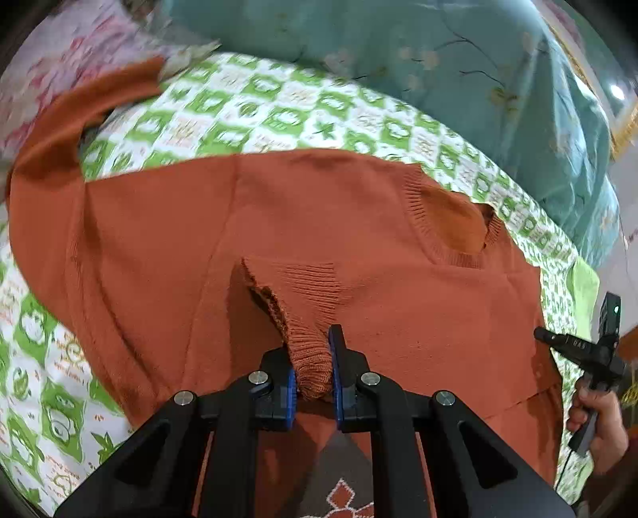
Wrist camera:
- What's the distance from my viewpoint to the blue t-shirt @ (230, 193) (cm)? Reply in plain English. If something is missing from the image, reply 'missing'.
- missing
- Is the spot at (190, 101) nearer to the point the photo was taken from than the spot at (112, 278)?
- No.
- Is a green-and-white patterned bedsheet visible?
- Yes.
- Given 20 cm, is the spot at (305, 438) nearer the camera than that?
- Yes.
